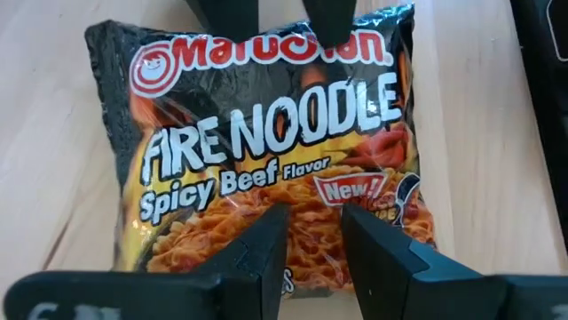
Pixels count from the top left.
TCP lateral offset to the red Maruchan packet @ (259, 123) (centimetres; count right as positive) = -2.1
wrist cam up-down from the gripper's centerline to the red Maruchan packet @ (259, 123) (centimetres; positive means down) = -3.2
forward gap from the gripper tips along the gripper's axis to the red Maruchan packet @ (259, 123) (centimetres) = 1.4
